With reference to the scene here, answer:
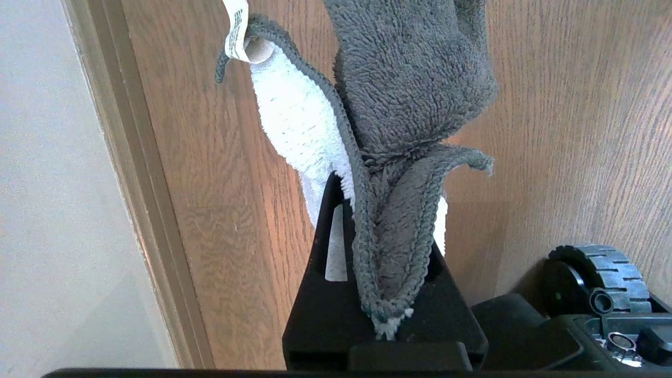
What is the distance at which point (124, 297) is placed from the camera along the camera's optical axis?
1.396 ft

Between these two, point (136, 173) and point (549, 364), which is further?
point (136, 173)

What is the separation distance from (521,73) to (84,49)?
49.9cm

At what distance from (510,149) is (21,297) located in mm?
558

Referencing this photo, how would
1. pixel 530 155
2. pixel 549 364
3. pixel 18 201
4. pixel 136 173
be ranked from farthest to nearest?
pixel 530 155 → pixel 136 173 → pixel 549 364 → pixel 18 201

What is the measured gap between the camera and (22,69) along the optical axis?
0.288 m

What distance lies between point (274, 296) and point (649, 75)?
613mm

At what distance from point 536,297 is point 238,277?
1.615 feet

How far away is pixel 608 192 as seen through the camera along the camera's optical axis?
1.607ft

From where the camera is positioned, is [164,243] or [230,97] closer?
[230,97]

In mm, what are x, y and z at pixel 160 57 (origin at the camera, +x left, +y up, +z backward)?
(218, 172, -420)

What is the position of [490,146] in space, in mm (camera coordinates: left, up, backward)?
(-210, 69, -466)

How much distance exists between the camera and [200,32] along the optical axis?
40.8cm

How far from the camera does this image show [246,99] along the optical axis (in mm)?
443

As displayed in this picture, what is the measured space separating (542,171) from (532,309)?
0.196 m

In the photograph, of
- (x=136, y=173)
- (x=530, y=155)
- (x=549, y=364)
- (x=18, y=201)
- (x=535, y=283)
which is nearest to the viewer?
(x=18, y=201)

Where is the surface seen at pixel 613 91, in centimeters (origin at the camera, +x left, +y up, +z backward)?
(-35.4, 13.4, -43.2)

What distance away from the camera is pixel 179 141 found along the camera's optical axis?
46.6 centimetres

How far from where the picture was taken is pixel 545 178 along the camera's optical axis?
1.585 ft

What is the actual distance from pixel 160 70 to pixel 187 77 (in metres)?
0.033

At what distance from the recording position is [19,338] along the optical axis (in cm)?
29.0

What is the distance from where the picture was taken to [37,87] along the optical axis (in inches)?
11.88

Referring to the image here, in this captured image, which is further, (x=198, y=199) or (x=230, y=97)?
(x=198, y=199)
